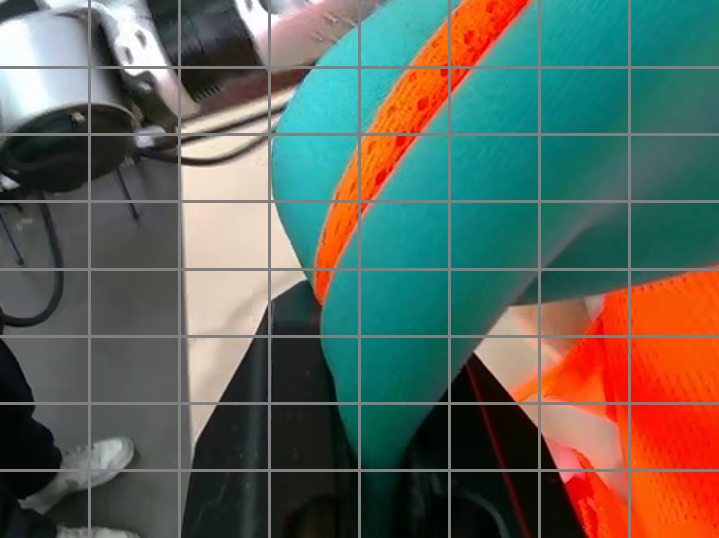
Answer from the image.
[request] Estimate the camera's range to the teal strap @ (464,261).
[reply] About 2.2 inches from the camera.
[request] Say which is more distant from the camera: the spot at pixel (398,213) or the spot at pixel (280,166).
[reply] The spot at pixel (280,166) is the more distant one.
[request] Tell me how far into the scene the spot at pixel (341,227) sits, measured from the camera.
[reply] That's 2.5 inches.
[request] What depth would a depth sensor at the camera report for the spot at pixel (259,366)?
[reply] Around 2.7 inches.
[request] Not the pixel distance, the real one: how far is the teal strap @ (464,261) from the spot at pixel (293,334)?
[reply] They're about 1.0 inches apart.
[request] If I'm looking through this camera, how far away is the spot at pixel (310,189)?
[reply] Its depth is about 3.2 inches.
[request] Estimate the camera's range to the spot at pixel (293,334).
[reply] Approximately 2.9 inches.
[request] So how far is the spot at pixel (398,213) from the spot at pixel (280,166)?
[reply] approx 1.3 inches
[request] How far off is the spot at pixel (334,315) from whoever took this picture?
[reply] 2.5 inches.
